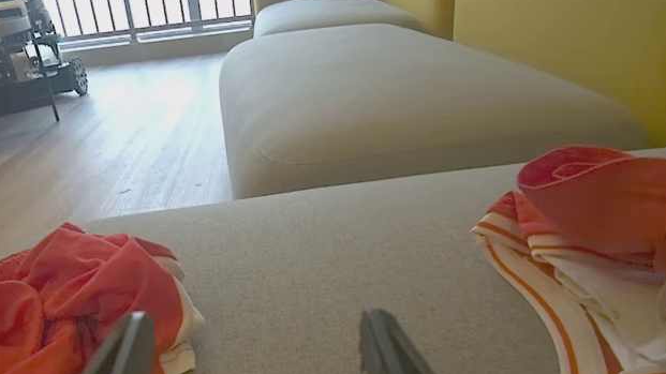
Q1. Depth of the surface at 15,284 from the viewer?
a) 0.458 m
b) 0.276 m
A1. b)

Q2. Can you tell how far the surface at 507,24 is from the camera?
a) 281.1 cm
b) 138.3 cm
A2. b)

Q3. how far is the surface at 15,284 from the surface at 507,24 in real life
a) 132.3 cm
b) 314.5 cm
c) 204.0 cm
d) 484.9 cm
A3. a)

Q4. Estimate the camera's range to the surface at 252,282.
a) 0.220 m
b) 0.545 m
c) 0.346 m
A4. c)

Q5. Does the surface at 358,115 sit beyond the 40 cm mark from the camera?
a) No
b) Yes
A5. b)

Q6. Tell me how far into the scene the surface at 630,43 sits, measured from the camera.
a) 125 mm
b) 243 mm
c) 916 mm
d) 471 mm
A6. c)

